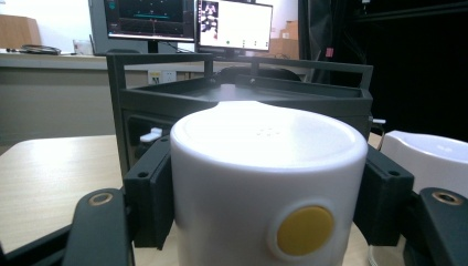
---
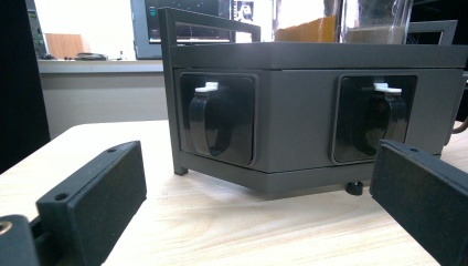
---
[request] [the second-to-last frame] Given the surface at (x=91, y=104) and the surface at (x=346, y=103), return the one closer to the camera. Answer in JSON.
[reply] {"estimate": "surface at (x=346, y=103)"}
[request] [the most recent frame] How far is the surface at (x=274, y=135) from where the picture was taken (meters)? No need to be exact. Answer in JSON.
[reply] {"estimate_m": 0.2}
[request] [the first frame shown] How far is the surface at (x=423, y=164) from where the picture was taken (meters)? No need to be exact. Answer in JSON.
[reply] {"estimate_m": 0.2}
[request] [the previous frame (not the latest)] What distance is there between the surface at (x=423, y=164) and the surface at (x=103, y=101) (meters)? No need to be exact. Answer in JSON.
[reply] {"estimate_m": 1.6}
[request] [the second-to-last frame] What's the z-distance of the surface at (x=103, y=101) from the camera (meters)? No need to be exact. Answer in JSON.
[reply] {"estimate_m": 1.4}
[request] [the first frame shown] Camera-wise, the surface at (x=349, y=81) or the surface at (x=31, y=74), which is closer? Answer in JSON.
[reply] {"estimate": "surface at (x=31, y=74)"}
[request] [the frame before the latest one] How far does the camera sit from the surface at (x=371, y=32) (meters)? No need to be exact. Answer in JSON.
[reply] {"estimate_m": 1.4}
